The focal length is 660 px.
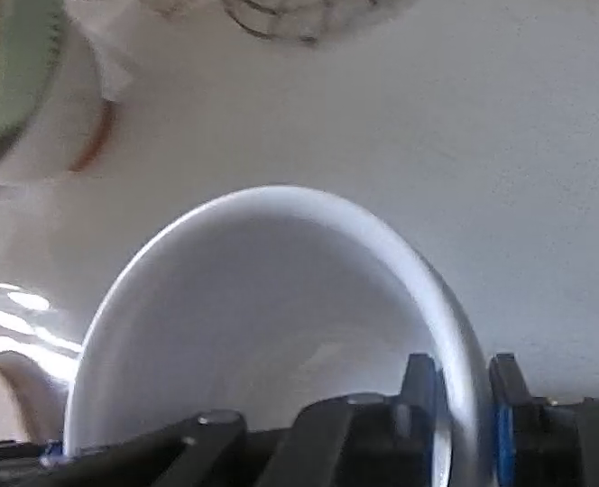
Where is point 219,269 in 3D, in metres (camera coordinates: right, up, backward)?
(-0.021, -0.007, -0.171)

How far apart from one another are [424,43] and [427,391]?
8.31 inches

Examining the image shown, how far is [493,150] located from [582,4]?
0.243ft

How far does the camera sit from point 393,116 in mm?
283

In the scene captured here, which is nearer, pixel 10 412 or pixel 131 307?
pixel 131 307

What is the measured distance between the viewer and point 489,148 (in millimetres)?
249

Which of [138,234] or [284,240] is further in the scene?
[138,234]

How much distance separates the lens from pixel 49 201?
1.458 ft

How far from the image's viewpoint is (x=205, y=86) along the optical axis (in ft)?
1.229

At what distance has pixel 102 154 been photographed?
41.9cm

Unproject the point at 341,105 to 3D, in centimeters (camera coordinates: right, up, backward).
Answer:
(1.8, 6.3, -30.4)

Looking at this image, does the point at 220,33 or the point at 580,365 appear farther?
the point at 220,33

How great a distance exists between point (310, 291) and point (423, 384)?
61mm

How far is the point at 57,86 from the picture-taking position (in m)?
0.359

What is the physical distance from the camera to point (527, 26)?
0.256 metres

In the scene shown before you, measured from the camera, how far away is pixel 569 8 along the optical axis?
247 millimetres

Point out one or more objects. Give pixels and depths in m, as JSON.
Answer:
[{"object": "bowl", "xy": [262, 322], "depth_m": 0.182}]

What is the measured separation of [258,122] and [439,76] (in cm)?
10.1
